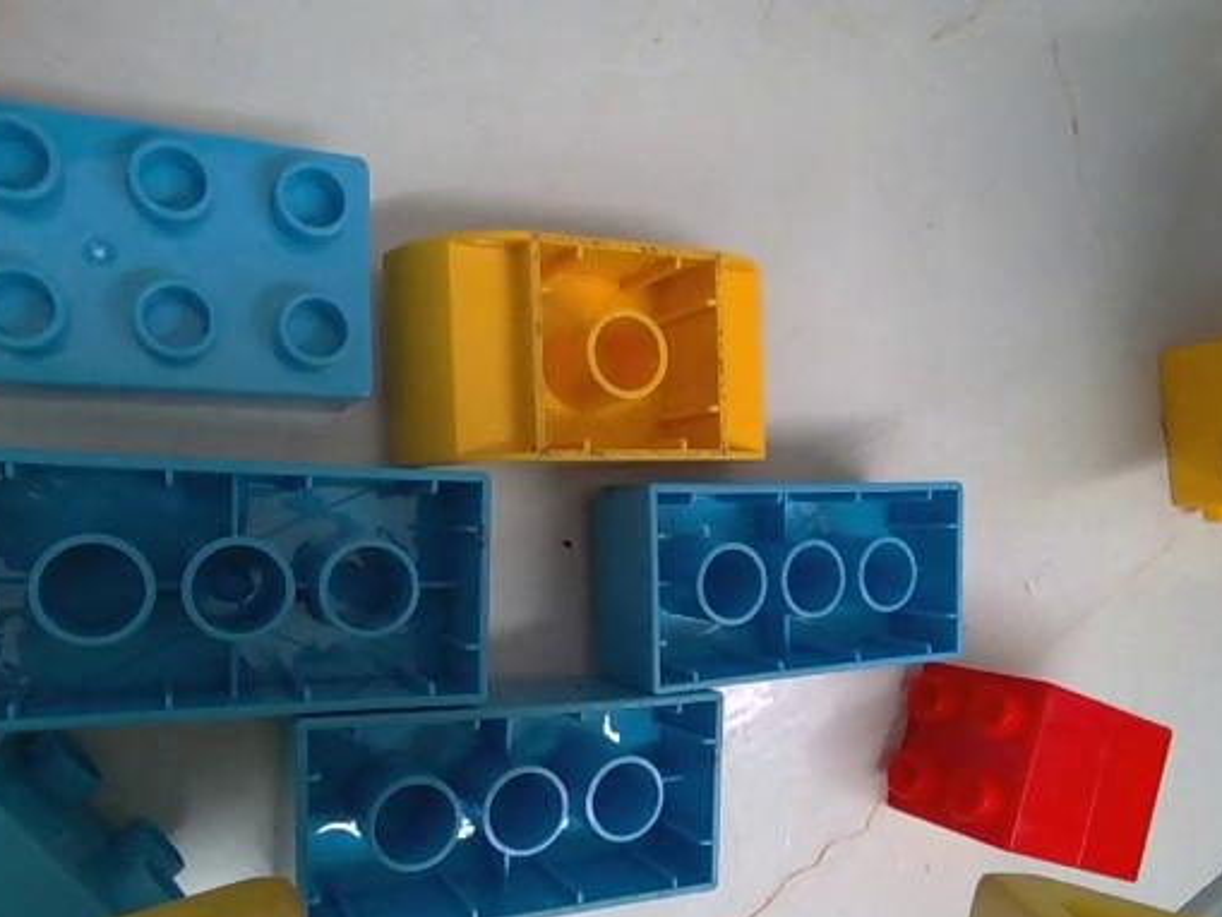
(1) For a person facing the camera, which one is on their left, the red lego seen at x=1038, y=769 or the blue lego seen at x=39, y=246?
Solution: The red lego
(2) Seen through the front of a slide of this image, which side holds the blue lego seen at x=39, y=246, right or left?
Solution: Left
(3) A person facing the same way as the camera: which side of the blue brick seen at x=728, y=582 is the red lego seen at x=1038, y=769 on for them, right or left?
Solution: Right
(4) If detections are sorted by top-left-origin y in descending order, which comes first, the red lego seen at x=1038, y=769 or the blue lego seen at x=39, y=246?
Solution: The red lego
